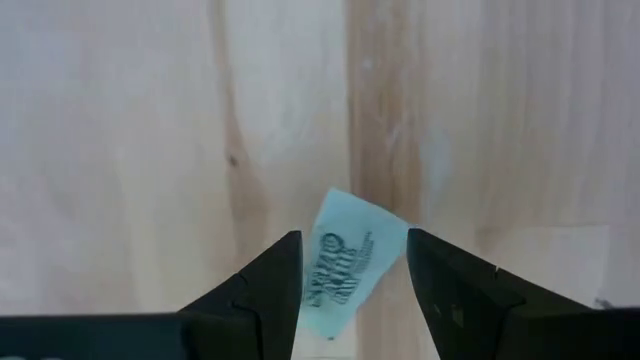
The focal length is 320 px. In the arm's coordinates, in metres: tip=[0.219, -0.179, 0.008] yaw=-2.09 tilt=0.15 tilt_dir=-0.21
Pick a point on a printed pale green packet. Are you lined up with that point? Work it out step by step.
Printed pale green packet: at (358, 233)
Spot straight below the gripper: (352, 234)
Error right in the image ≈ 0.002 m
Error up in the image ≈ 0.001 m
Image right, in the arm's axes = (cos(yaw), sin(yaw)) = (cos(-2.09), sin(-2.09)) = (-0.496, -0.868)
Image up, in the arm's axes = (-sin(yaw), cos(yaw)) = (0.868, -0.496)
Move = error right × image right + error up × image up = 0.002 × (-0.496, -0.868) + 0.001 × (0.868, -0.496) = (0.000, -0.002) m
Target = tip + move = (0.219, -0.179) + (0.000, -0.002) = (0.219, -0.181) m
Length of the move = √(0.000² + (-0.002)²) = 0.002 m
Lined up (within 0.02 m)? 0.002 < 0.02, so yes
